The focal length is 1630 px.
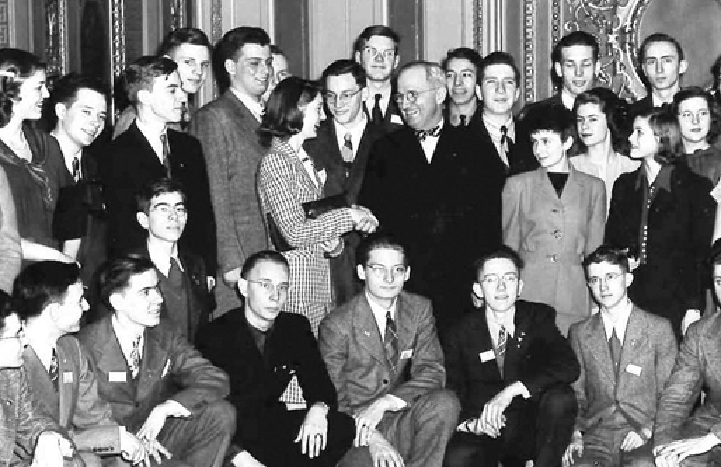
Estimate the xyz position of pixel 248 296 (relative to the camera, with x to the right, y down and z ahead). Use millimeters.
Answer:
(-343, 195, 5046)

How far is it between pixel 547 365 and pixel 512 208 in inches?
23.6

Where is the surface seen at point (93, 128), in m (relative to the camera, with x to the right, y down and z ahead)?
(-0.80, -0.32, 4.95)

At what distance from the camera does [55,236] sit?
4914 mm

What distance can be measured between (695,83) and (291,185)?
10.1 feet

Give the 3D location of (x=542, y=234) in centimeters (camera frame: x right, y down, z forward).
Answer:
(61, 0, 540)

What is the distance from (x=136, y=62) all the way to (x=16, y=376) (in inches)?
54.6

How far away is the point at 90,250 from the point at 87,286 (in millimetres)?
122

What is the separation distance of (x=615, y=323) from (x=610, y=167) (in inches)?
25.5

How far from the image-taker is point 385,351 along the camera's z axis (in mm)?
5180

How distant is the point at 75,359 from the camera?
445cm

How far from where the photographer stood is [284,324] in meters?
5.03

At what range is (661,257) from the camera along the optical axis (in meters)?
5.36

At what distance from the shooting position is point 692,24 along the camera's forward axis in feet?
25.2

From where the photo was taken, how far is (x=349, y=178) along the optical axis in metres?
5.54

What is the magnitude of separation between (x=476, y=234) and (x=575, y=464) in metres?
0.91

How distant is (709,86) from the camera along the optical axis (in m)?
7.63

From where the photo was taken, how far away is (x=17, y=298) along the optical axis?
4.35 m
